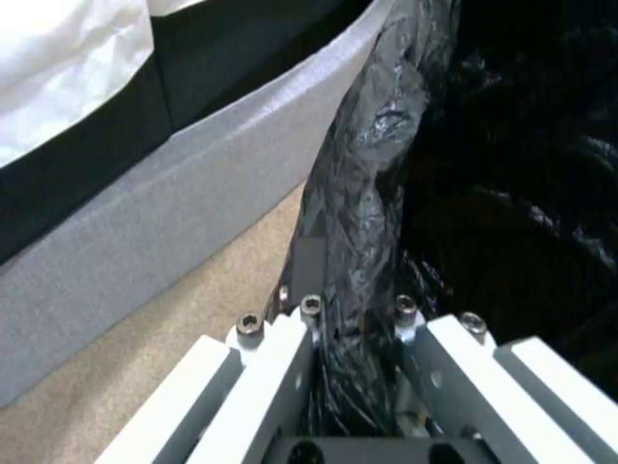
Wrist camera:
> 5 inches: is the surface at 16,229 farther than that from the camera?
Yes
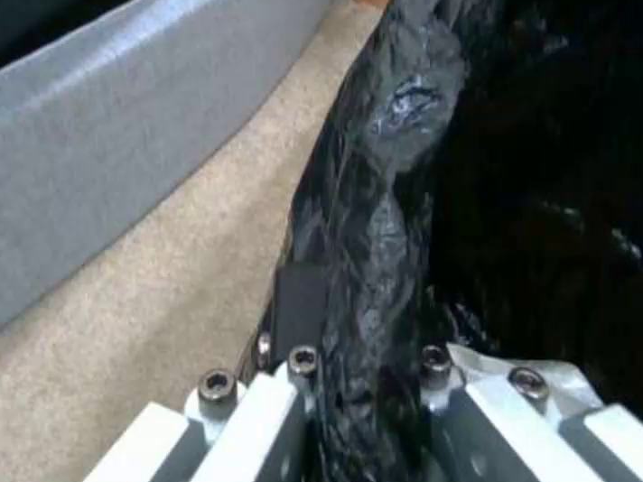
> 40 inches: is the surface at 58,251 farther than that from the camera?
No
